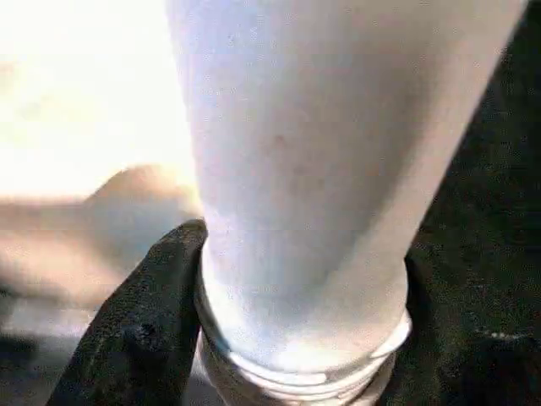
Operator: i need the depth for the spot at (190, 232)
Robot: 9.1 cm
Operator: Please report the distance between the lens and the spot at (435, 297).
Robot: 6.6 cm
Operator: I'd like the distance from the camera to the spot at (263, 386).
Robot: 7.6 cm
